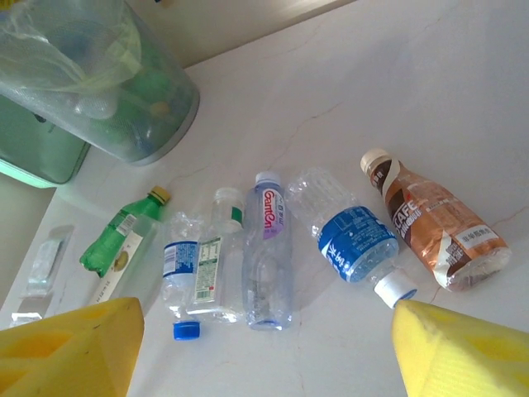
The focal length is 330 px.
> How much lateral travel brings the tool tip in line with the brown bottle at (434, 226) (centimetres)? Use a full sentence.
Measured sideways from the fingers, the position of the brown bottle at (434, 226) is 13.7cm to the right.
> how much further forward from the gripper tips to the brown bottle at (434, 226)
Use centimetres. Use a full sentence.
Looking down the gripper's axis, the fingertips are behind the brown bottle at (434, 226) by 15.8cm.
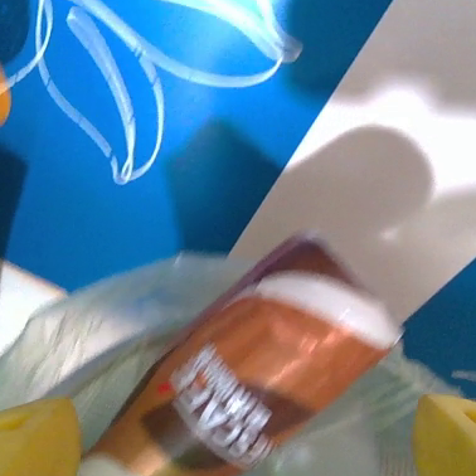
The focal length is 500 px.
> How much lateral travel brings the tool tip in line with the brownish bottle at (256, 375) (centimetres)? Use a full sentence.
Measured sideways from the fingers, the position of the brownish bottle at (256, 375) is 0.4cm to the right.
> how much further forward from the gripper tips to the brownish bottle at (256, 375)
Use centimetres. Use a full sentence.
Looking down the gripper's axis, the fingertips are behind the brownish bottle at (256, 375) by 5.8cm.
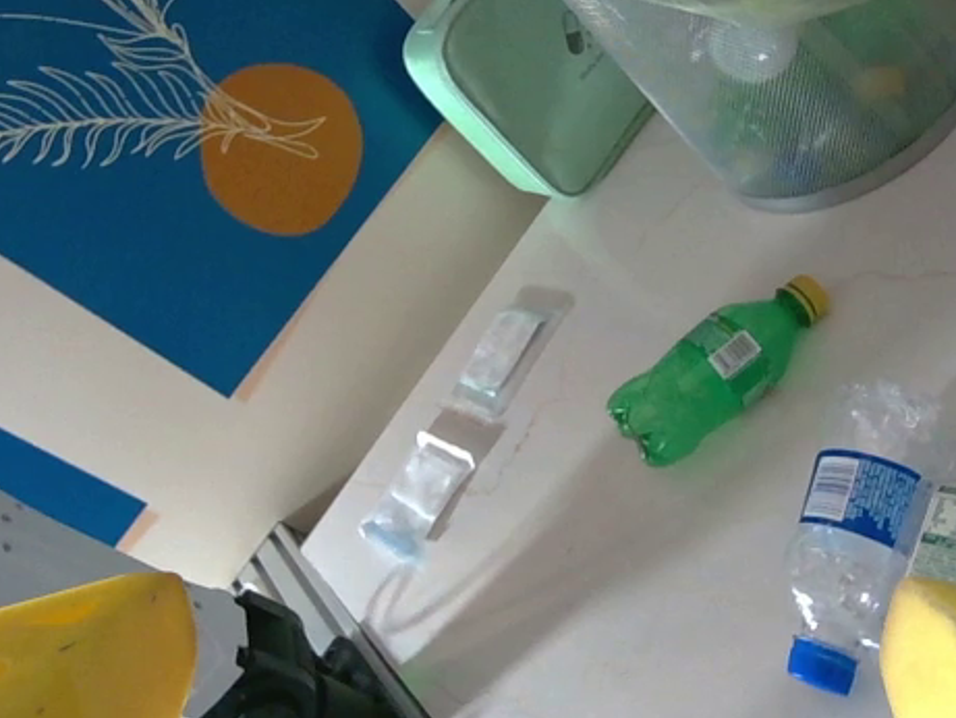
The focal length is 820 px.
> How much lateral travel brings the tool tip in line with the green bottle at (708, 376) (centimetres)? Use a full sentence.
Measured sideways from the fingers, the position of the green bottle at (708, 376) is 10.8cm to the right.
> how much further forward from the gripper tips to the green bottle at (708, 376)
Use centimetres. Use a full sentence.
Looking down the gripper's axis, the fingertips are behind the green bottle at (708, 376) by 37.1cm.
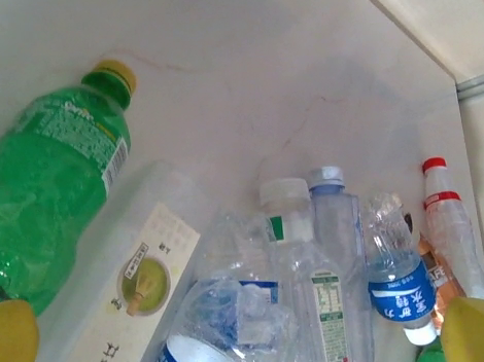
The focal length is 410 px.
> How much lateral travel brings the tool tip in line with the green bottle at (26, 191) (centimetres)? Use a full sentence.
Measured sideways from the fingers, the position of the green bottle at (26, 191) is 9.0cm to the left.
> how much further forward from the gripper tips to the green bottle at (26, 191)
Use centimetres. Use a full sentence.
Looking down the gripper's axis, the fingertips are behind the green bottle at (26, 191) by 8.1cm.
